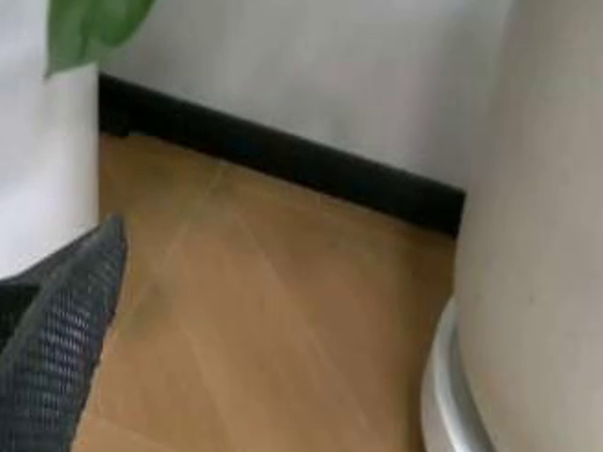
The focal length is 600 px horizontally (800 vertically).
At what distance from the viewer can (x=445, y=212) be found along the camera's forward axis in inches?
36.28

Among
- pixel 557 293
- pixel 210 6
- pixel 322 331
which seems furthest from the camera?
pixel 210 6

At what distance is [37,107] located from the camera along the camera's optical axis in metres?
0.55

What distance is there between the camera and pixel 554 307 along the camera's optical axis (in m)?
0.41

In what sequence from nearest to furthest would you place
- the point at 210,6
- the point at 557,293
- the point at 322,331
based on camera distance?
the point at 557,293 < the point at 322,331 < the point at 210,6

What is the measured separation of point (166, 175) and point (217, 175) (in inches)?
3.10

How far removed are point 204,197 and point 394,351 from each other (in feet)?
1.12

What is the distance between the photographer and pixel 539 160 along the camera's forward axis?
0.42m

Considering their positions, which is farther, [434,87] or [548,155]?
[434,87]

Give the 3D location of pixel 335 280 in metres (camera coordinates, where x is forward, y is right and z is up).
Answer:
(0.821, 0.046, -0.056)

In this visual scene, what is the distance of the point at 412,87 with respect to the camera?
88.4 cm

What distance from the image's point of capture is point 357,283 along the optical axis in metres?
0.82

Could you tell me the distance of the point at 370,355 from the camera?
2.415 feet

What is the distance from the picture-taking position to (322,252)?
2.818 feet

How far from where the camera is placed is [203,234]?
33.28 inches

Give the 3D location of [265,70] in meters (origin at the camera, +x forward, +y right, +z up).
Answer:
(0.938, -0.056, 0.181)

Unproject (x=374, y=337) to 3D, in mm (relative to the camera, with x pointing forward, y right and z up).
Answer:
(757, 92, -106)

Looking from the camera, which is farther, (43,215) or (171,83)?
(171,83)

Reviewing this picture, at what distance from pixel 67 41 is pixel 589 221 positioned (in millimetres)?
337

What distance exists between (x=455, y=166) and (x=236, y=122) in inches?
13.77

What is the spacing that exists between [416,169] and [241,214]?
276mm

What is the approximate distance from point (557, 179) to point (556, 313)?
0.07 metres

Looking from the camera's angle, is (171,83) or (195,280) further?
(171,83)
